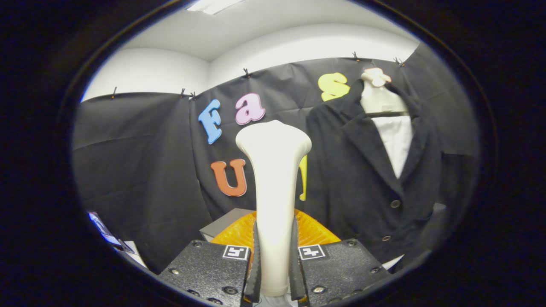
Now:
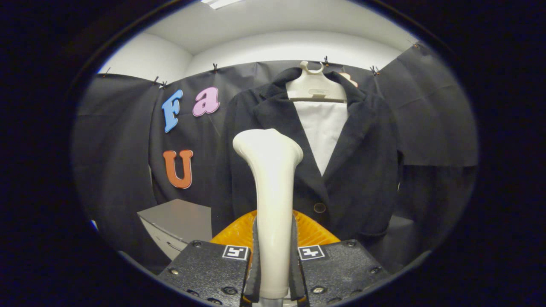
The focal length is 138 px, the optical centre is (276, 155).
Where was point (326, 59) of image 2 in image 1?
[355, 55]
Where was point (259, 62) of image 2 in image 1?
[292, 63]
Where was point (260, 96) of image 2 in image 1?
[343, 114]
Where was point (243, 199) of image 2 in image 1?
[347, 208]
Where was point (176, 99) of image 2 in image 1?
[214, 110]
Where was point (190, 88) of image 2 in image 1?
[226, 96]
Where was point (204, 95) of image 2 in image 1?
[245, 102]
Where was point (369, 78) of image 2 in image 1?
[397, 70]
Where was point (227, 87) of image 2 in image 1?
[268, 91]
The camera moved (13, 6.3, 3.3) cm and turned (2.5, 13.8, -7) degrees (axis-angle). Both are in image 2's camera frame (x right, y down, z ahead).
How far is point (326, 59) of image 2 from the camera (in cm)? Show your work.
Same point in image 1: (355, 55)
Lens distortion: too large to triangulate
Estimated depth ~ 68.6 cm
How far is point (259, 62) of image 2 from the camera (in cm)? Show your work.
Same point in image 1: (292, 63)
Lens distortion: too large to triangulate
Estimated depth ~ 71.8 cm
